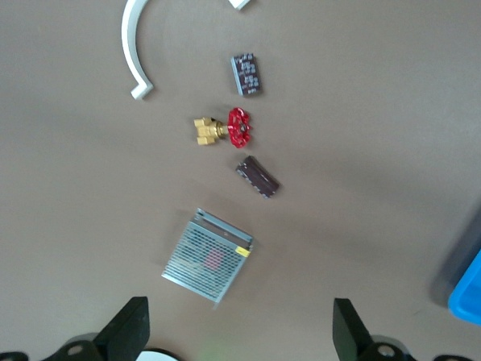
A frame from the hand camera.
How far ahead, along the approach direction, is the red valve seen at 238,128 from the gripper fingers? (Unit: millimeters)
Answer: 249 millimeters or so.
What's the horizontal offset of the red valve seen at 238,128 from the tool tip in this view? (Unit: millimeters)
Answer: 18 millimeters to the left, roughly.
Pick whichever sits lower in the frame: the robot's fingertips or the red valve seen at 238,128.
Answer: The robot's fingertips are lower in the frame.
